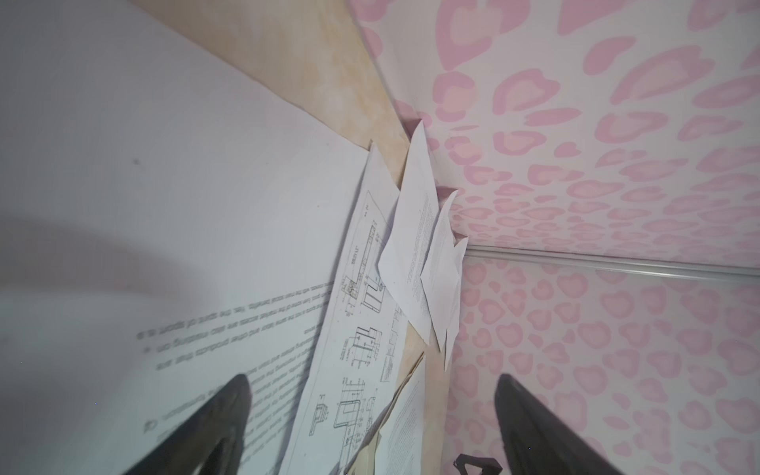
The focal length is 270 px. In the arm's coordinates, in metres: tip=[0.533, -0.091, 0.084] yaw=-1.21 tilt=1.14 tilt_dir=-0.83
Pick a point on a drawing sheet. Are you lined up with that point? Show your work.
Drawing sheet: pixel (178, 189)
Going straight down, the gripper lands at: (228, 343)
Error right in the image: about -0.017 m
Error up in the image: about 0.066 m
Image right, in the arm's axes = (cos(yaw), sin(yaw)) = (cos(-1.21), sin(-1.21)) = (0.353, -0.936)
Image up, in the arm's axes = (-sin(yaw), cos(yaw)) = (0.936, 0.353)
Move = error right * image right + error up * image up = -0.017 * (0.353, -0.936) + 0.066 * (0.936, 0.353) = (0.056, 0.039) m
Goal = tip + move = (0.533, -0.091) + (0.056, 0.039) = (0.589, -0.052) m
Distance to move = sqrt(0.056^2 + 0.039^2) = 0.068 m
Lined up (within 0.02 m)? 0.068 >= 0.02, so no
